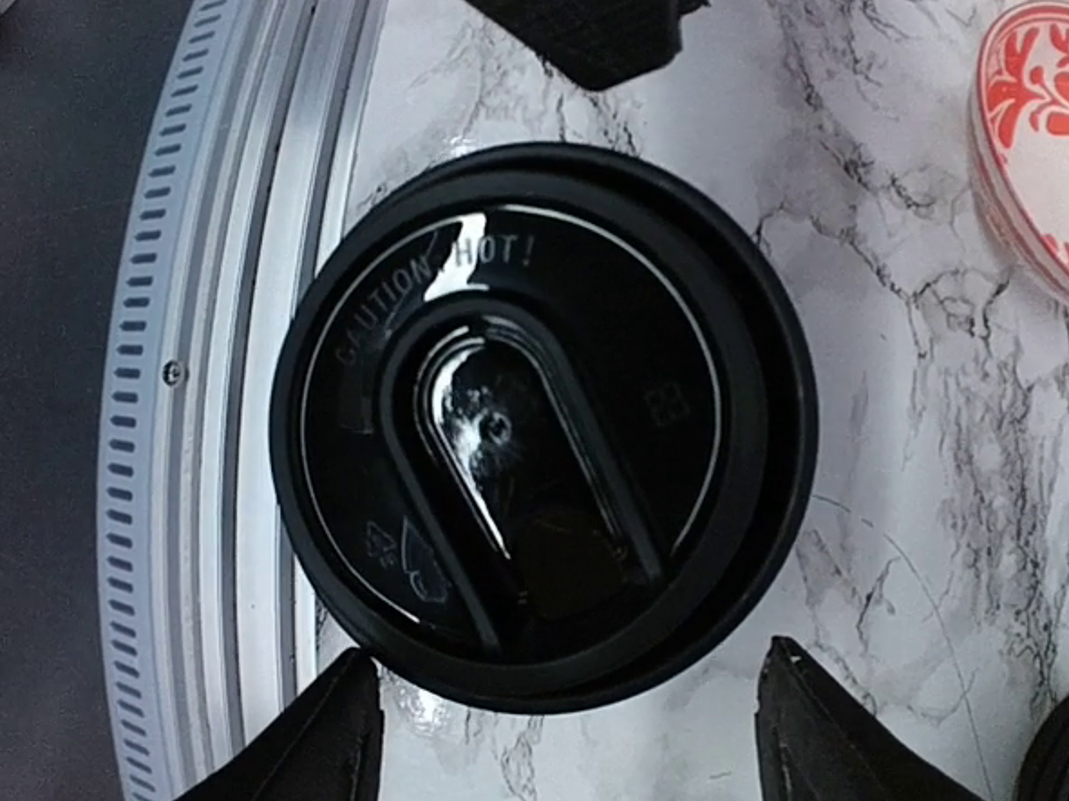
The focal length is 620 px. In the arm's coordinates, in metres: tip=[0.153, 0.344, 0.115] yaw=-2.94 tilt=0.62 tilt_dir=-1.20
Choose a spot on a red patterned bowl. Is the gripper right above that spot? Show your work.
Red patterned bowl: at (1062, 107)
Where the gripper would land: (571, 682)
Error right in the picture ~ 0.184 m
Error up in the picture ~ 0.159 m
Picture right, in the arm's axes = (cos(yaw), sin(yaw)) = (cos(-2.94), sin(-2.94)) = (-0.980, -0.200)
Picture up, in the arm's axes = (-sin(yaw), cos(yaw)) = (0.200, -0.980)
Move = error right * picture right + error up * picture up = 0.184 * (-0.980, -0.200) + 0.159 * (0.200, -0.980) = (-0.149, -0.193) m
Goal = tip + move = (0.153, 0.344) + (-0.149, -0.193) = (0.004, 0.151) m
Length of the move = sqrt((-0.149)**2 + (-0.193)**2) = 0.244 m
Lined up (within 0.02 m)? 0.244 >= 0.02, so no
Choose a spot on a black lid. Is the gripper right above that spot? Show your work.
Black lid: at (545, 438)
Where the gripper would land: (571, 682)
Error right in the picture ~ -0.003 m
Error up in the picture ~ 0.041 m
Picture right, in the arm's axes = (cos(yaw), sin(yaw)) = (cos(-2.94), sin(-2.94)) = (-0.980, -0.200)
Picture up, in the arm's axes = (-sin(yaw), cos(yaw)) = (0.200, -0.980)
Move = error right * picture right + error up * picture up = -0.003 * (-0.980, -0.200) + 0.041 * (0.200, -0.980) = (0.011, -0.040) m
Goal = tip + move = (0.153, 0.344) + (0.011, -0.040) = (0.164, 0.304) m
Length of the move = sqrt(0.011**2 + (-0.040)**2) = 0.041 m
Lined up (within 0.02 m)? 0.041 >= 0.02, so no
